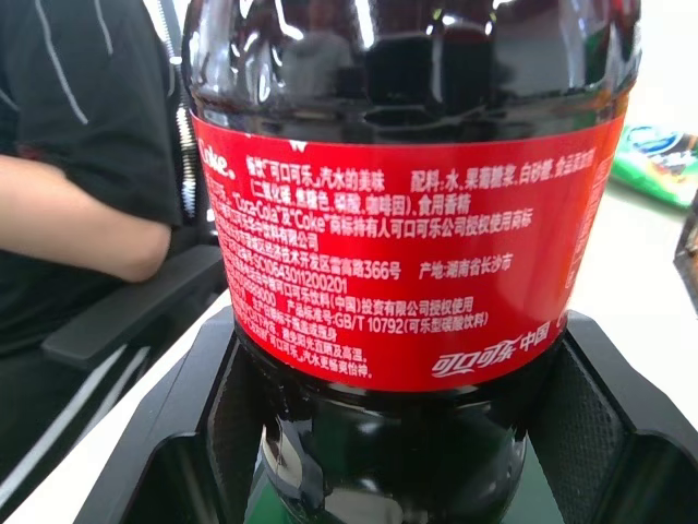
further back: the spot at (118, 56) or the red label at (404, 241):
the spot at (118, 56)
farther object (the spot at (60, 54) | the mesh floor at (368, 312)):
not visible
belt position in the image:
can't see any belt
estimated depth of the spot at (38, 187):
363 millimeters
